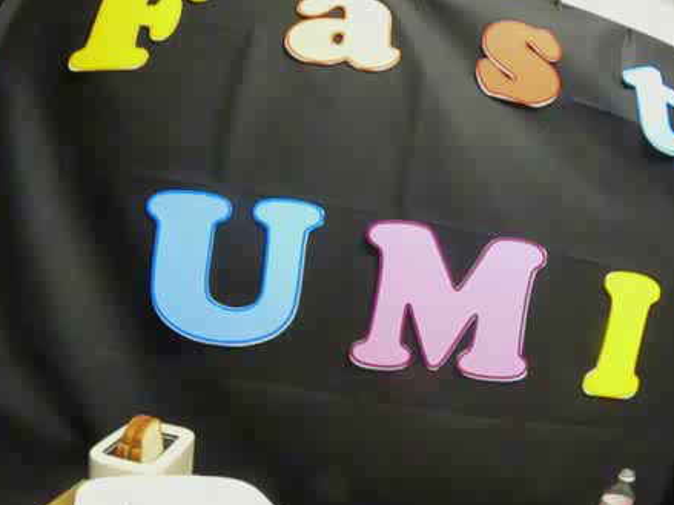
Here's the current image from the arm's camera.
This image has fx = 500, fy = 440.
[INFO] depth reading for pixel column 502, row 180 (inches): 37
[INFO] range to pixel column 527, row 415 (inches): 35
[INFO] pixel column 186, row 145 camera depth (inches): 35
